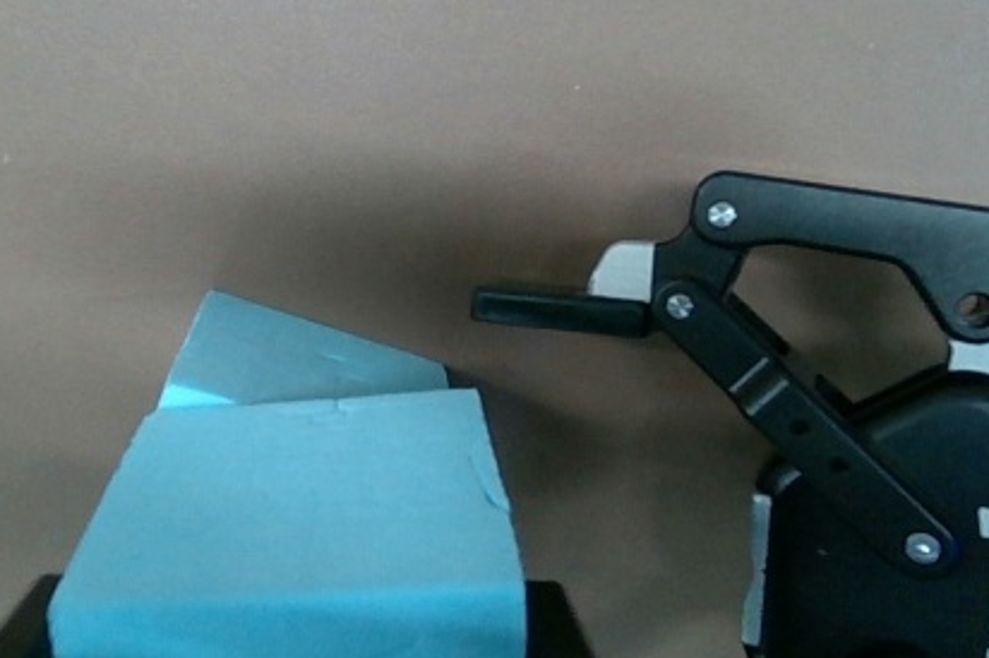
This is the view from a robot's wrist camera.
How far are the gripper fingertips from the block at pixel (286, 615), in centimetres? 5 centimetres away.
